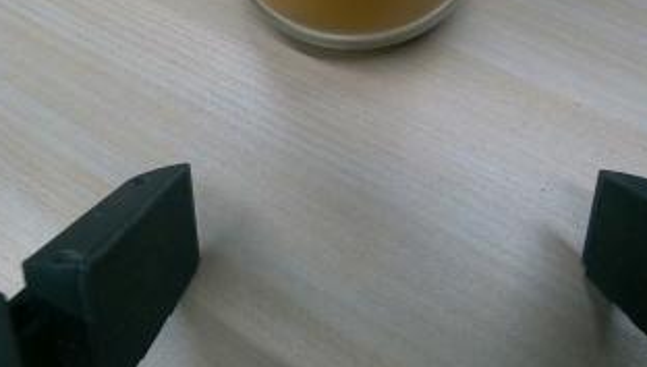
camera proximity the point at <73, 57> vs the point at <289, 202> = point at <289, 202>
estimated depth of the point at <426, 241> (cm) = 11.0
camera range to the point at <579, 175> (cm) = 11.5
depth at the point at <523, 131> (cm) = 12.2
